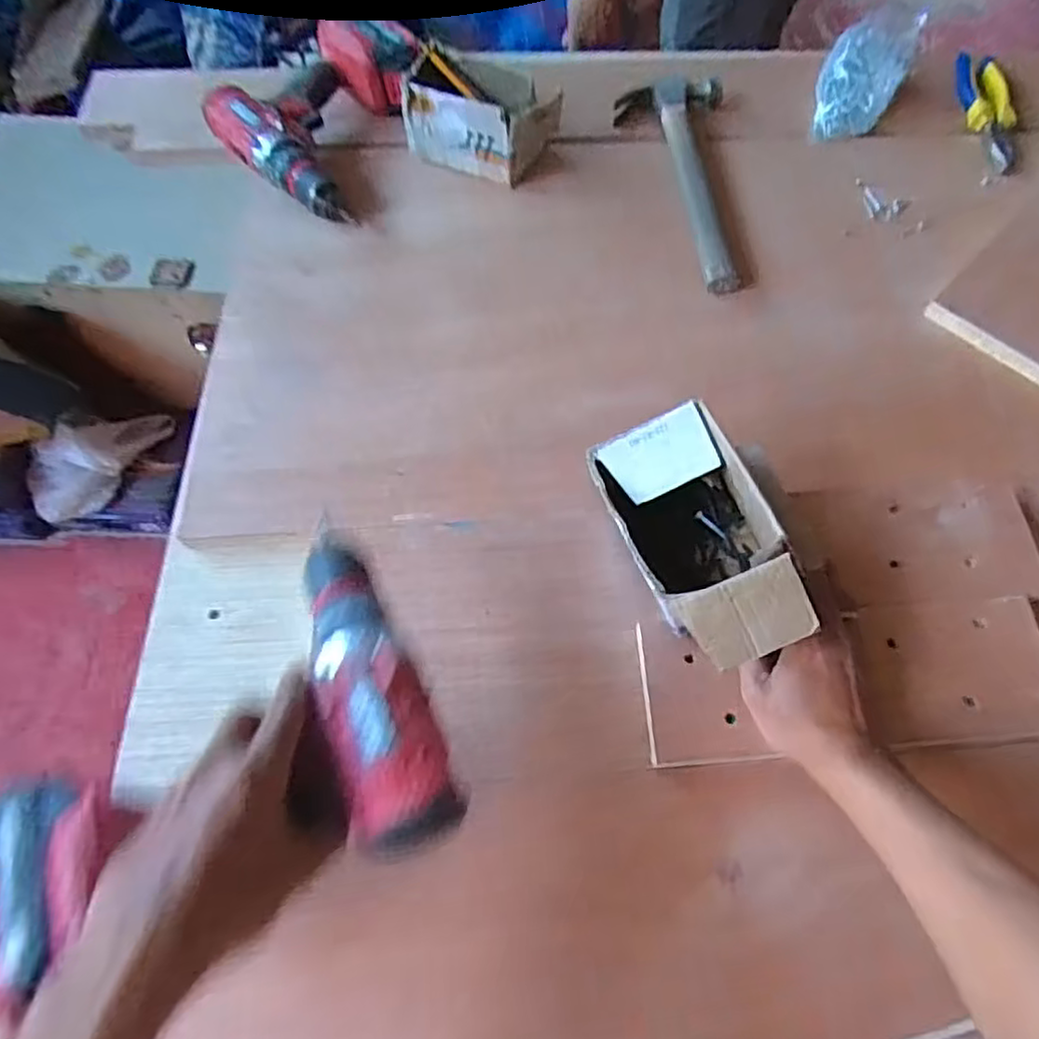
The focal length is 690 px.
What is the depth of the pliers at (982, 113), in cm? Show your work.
Opposite edges: (975, 56), (1004, 175)
Real span across the view ~ 14.2 cm
Apparent span = sqrt((1004 - 975)**2 + (175 - 56)**2) = 122 px
Distance = focal length * real span / apparent span = 690 * 14.2 / 122 = 80.3 cm
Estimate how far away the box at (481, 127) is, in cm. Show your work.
Opposite edges: (401, 91), (556, 135)
Real span across the view ~ 16.7 cm
Apparent span = sqrt((556 - 401)**2 + (135 - 91)**2) = 161 px
Distance = focal length * real span / apparent span = 690 * 16.7 / 161 = 71.6 cm
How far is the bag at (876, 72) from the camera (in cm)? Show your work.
Opposite edges: (903, 5), (821, 140)
Real span across the view ~ 18.3 cm
Apparent span = sqrt((903 - 821)**2 + (140 - 5)**2) = 158 px
Distance = focal length * real span / apparent span = 690 * 18.3 / 158 = 79.9 cm
